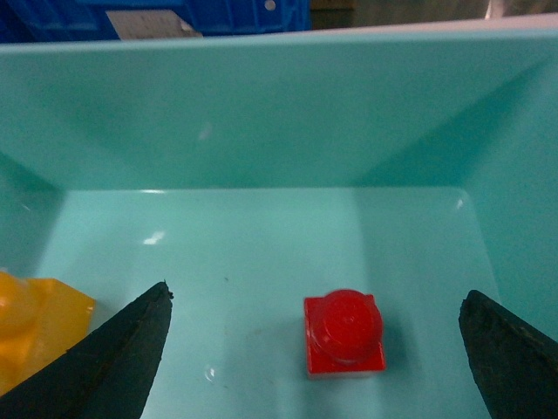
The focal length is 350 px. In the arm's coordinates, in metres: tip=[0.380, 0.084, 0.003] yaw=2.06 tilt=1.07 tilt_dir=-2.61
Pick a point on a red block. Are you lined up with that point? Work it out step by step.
Red block: pixel (344, 333)
Where the gripper would land if lowered vertically: (315, 323)
Offset right in the picture ≈ 0.011 m
Offset up in the picture ≈ -0.003 m
Picture right, in the arm's axes = (cos(yaw), sin(yaw)) = (cos(2.06), sin(2.06)) = (-0.470, 0.883)
Picture up, in the arm's axes = (-sin(yaw), cos(yaw)) = (-0.883, -0.470)
Move = offset right · picture right + offset up · picture up = 0.011 · (-0.470, 0.883) + (-0.003) · (-0.883, -0.470) = (-0.003, 0.011) m
New position = tip + move = (0.380, 0.084) + (-0.003, 0.011) = (0.377, 0.095) m
Length of the move = √((-0.003)² + 0.011²) = 0.011 m
Lined up (within 0.02 m)? 0.011 < 0.02, so yes
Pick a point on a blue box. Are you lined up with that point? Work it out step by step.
Blue box: pixel (231, 16)
Where the gripper would land if lowered vertically: (315, 323)
Offset right in the picture ≈ -0.074 m
Offset up in the picture ≈ 0.318 m
Picture right, in the arm's axes = (cos(yaw), sin(yaw)) = (cos(2.06), sin(2.06)) = (-0.470, 0.883)
Picture up, in the arm's axes = (-sin(yaw), cos(yaw)) = (-0.883, -0.470)
Move = offset right · picture right + offset up · picture up = -0.074 · (-0.470, 0.883) + 0.318 · (-0.883, -0.470) = (-0.246, -0.215) m
New position = tip + move = (0.380, 0.084) + (-0.246, -0.215) = (0.134, -0.131) m
Length of the move = √((-0.246)² + (-0.215)²) = 0.327 m
Lined up (within 0.02 m)? 0.327 ≥ 0.02, so no
